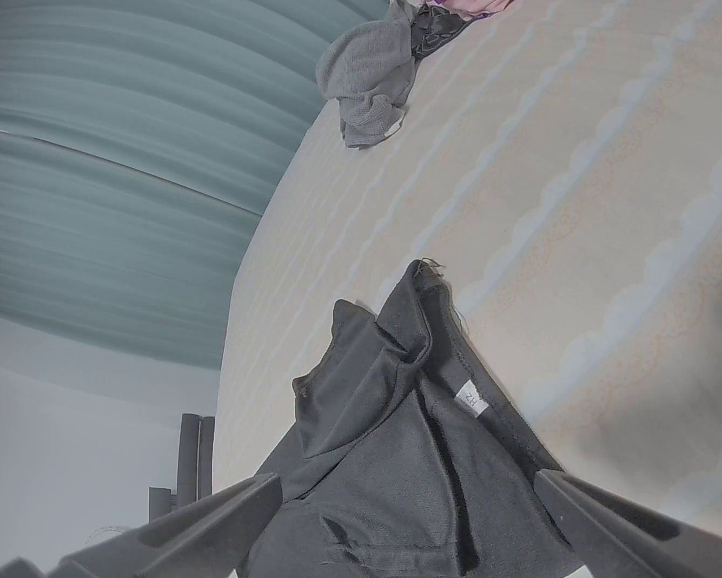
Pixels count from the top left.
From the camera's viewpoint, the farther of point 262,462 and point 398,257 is point 262,462.
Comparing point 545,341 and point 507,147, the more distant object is point 507,147.
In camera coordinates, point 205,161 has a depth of 55.8 inches.
